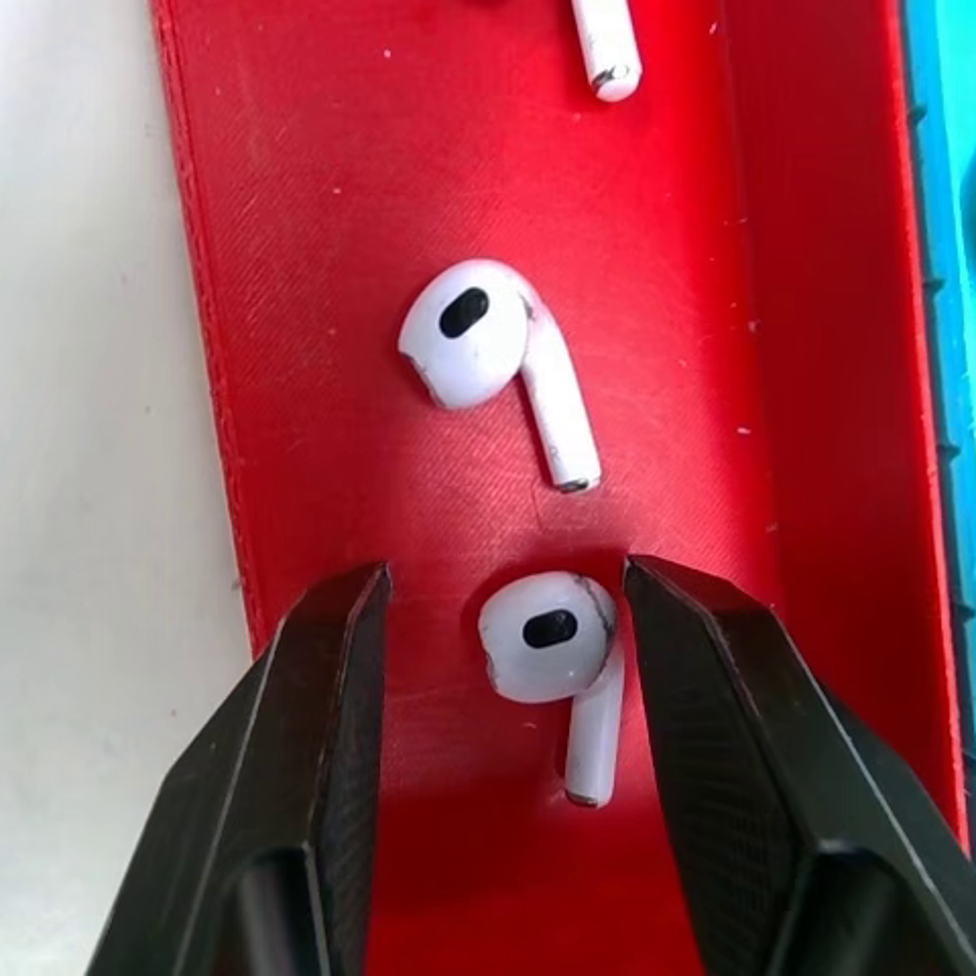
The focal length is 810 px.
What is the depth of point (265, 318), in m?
0.104
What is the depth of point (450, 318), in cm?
9.8
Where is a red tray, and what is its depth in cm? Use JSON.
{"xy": [710, 228], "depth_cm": 11.2}
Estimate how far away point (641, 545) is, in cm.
11.1
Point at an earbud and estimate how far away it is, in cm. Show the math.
Location: (476, 330)
Endpoints: (438, 278), (584, 488)
Span in the image = √((584 - 438)² + (488 - 278)²) = 256 px
True span ≈ 3.3 cm
Distance from the camera = focal length × true span / span in the image = 810 × 3.3 / 256 = 10.4 cm
